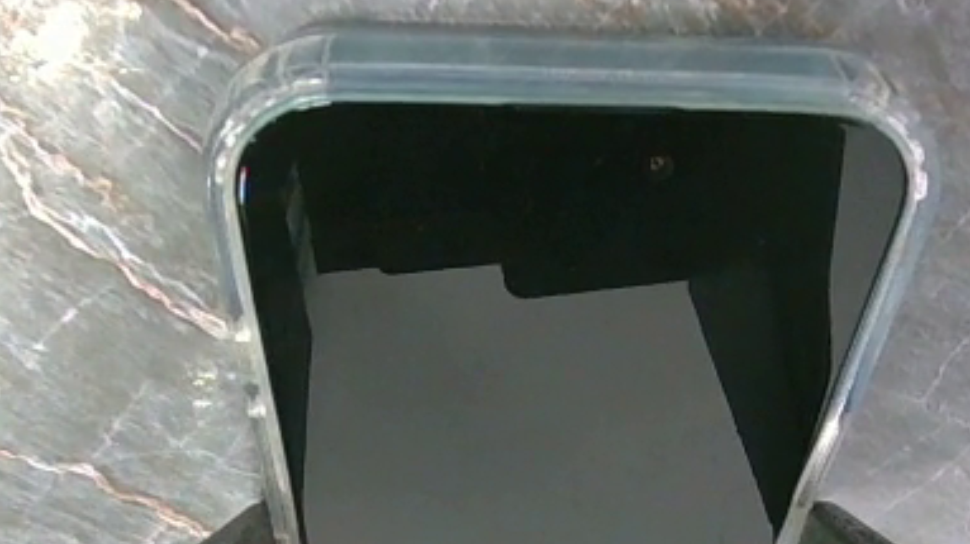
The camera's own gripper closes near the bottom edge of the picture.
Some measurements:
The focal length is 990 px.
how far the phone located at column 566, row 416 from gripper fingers about 2.7 cm
